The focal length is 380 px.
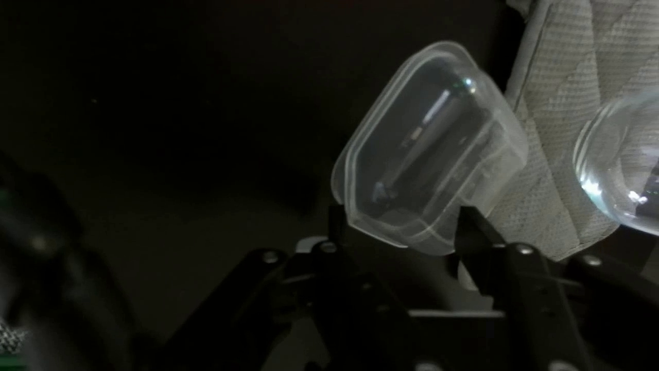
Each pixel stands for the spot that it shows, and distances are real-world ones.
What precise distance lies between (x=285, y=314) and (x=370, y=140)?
3.36 inches

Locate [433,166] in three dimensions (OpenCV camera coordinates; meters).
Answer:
(0.049, -0.010, 0.182)

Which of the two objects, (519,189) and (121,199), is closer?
(121,199)

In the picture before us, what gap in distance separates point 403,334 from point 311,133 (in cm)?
9.7

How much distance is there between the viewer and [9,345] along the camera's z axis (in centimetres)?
13.1

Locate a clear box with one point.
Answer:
[427,155]

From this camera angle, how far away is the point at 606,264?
0.115 meters

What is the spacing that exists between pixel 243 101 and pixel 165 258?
2.71 inches

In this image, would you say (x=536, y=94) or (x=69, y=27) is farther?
(x=536, y=94)

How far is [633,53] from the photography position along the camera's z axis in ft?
0.752

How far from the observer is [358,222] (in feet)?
0.582

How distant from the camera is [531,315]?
0.087 metres

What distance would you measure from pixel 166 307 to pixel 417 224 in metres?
0.121

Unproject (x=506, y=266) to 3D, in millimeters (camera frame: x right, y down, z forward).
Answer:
(53, 24, 115)

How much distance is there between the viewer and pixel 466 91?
173mm

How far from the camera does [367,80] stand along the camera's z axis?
0.518ft

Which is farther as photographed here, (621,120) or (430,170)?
(621,120)

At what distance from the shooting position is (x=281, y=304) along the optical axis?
115mm
